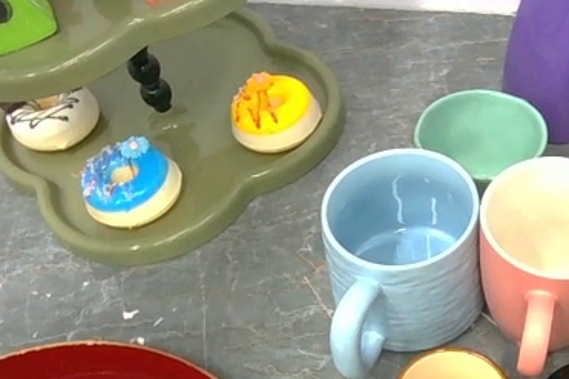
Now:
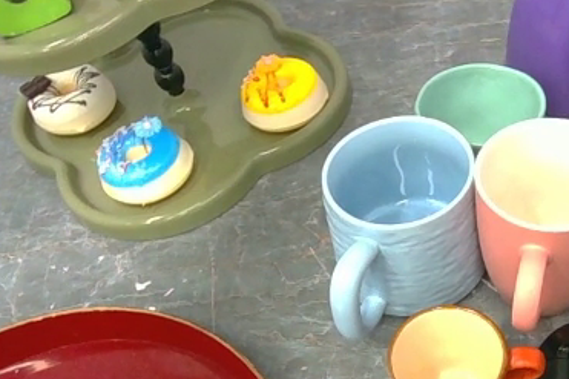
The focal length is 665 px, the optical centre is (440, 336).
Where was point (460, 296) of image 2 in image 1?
[460, 331]
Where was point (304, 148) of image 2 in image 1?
[297, 170]
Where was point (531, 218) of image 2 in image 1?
[538, 264]
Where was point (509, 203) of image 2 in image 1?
[516, 246]
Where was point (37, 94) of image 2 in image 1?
[16, 108]
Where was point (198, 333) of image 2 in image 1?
[190, 369]
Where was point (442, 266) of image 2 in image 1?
[444, 304]
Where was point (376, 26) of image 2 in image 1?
[369, 41]
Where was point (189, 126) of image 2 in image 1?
[176, 144]
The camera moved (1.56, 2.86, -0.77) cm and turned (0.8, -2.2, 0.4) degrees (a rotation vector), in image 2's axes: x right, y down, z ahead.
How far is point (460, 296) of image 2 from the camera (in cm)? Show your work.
Match in image 1: (460, 331)
Lens distortion: small
With the camera's turn undone = (460, 331) rotated by (-0.8, 2.2, -0.4) degrees = (486, 340)
Parallax in y = 340 - 296 = 44 px
Pixels from centre = 340 - 336 = 4 px
Depth = (focal length * move down - pixels from centre * move ahead) / parallax = (665 * 2.86 - 4 * (-0.77)) / 44 = (1901.9 - (-3.08)) / 44 = 1904.98 / 44 = 43.3 cm
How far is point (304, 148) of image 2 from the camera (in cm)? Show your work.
Match in image 1: (297, 170)
Lens distortion: small
With the camera's turn undone = (297, 170) rotated by (-0.8, 2.2, -0.4) degrees = (323, 182)
Parallax in y = 182 - 148 = 34 px
Pixels from centre = 182 - 336 = -154 px
Depth = (focal length * move down - pixels from centre * move ahead) / parallax = (665 * 2.86 - (-154) * (-0.77)) / 34 = (1901.9 - 118.58) / 34 = 1783.32 / 34 = 52.5 cm
